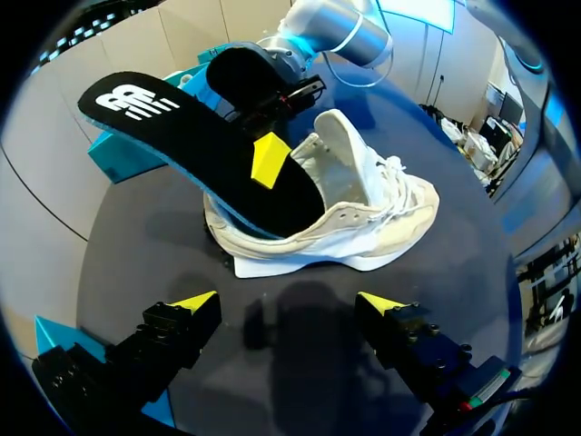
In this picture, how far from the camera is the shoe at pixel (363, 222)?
6.0 inches
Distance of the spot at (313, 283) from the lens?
8.5 inches
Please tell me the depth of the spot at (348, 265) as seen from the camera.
8.7 inches
